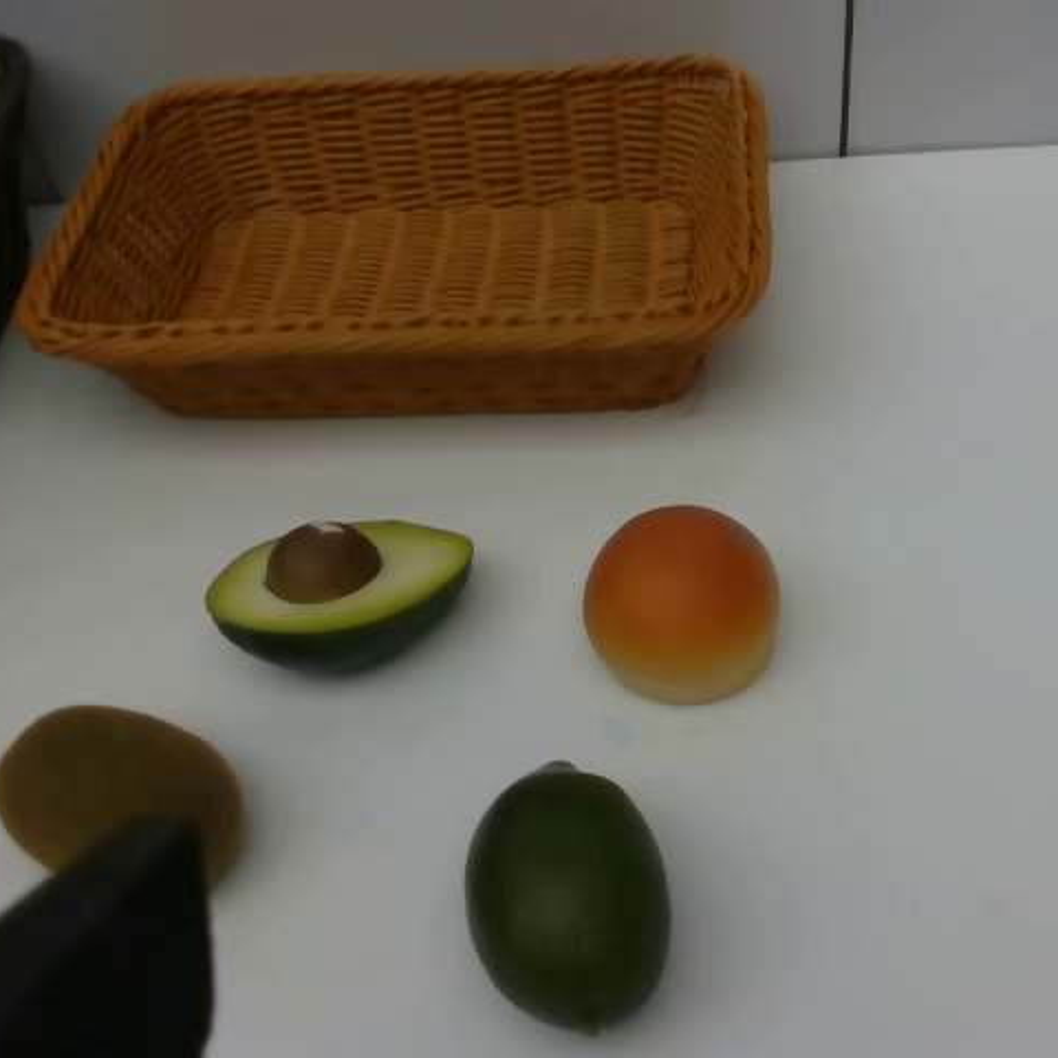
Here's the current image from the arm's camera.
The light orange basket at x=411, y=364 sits 52.4 cm from the camera.
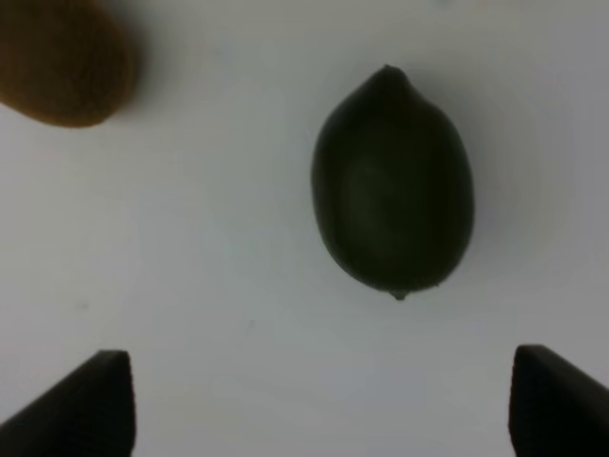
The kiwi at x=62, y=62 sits 21.7 cm from the camera.
